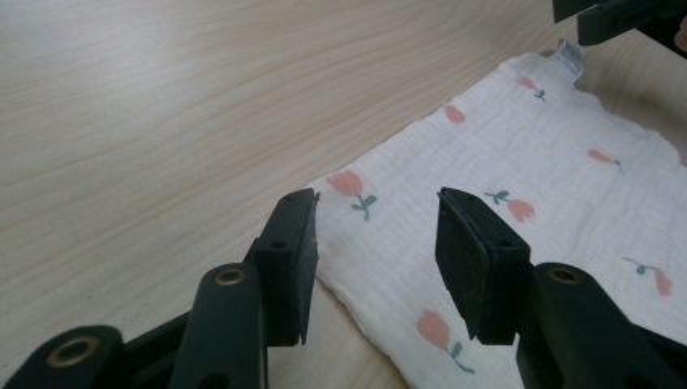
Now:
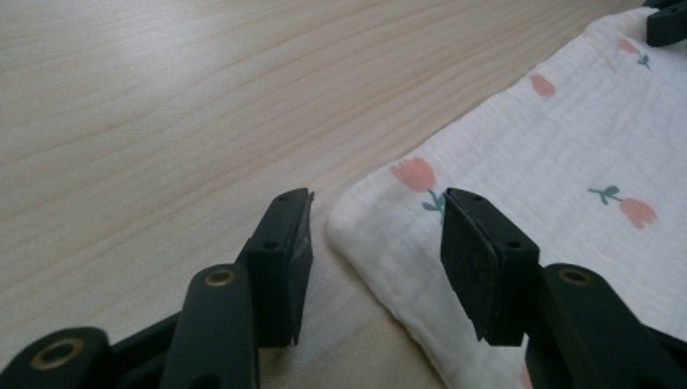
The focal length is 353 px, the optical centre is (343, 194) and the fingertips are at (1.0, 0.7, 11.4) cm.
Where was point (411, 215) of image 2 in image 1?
[342, 213]
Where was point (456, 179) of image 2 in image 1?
[379, 186]
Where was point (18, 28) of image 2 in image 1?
[31, 74]
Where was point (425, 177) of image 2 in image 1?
[354, 185]
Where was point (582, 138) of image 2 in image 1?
[483, 155]
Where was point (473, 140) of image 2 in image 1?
[395, 157]
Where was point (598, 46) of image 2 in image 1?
[502, 83]
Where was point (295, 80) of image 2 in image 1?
[255, 112]
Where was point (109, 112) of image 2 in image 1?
[107, 138]
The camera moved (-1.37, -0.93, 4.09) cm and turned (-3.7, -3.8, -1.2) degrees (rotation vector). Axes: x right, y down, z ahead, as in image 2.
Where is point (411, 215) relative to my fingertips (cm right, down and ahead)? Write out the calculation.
In image 1: (342, 213)
Lens distortion: small
Without the rotation = (342, 213) rotated by (3.7, 3.8, 1.2) degrees = (365, 190)
Disparity in x = 365 − 411 = -46 px
Pixels from centre = 365 − 343 = 22 px
Depth = (focal length × move right − pixels from centre × move ahead) ÷ disparity = (353 × (-1.37) − 22 × 4.09) ÷ (-46) = (-483.61 − 89.98) ÷ (-46) = -573.59 ÷ (-46) = 12.5 cm
Right of the camera = (x − centre x) × depth ÷ focal length = (411 − 343) × 12.5 ÷ 353 = 2.4 cm
Down from the camera = (y − centre y) × depth ÷ focal length = (215 − 194) × 12.5 ÷ 353 = 0.7 cm
From the fingertips = (right, down, depth) − fingertips = (2.4, 0.7, 12.5) − (1.0, 0.7, 11.4) = (1.4, 0.0, 1.1) cm
Between the fingers? maybe
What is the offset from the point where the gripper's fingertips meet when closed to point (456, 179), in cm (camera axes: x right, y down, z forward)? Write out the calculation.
In image 1: (379, 186)
Lens distortion: small
Without the rotation = (379, 186) rotated by (3.7, 3.8, 1.2) degrees = (403, 164)
Disparity in x = 403 − 456 = -53 px
Pixels from centre = 403 − 343 = 60 px
Depth = (focal length × move right − pixels from centre × move ahead) ÷ disparity = (353 × (-1.37) − 60 × 4.09) ÷ (-53) = (-483.61 − 245.4) ÷ (-53) = -729.01 ÷ (-53) = 13.8 cm
Right of the camera = (x − centre x) × depth ÷ focal length = (456 − 343) × 13.8 ÷ 353 = 4.4 cm
Down from the camera = (y − centre y) × depth ÷ focal length = (179 − 194) × 13.8 ÷ 353 = -0.6 cm
From the fingertips = (right, down, depth) − fingertips = (4.4, -0.6, 13.8) − (1.0, 0.7, 11.4) = (3.4, -1.3, 2.4) cm
Between the fingers? no
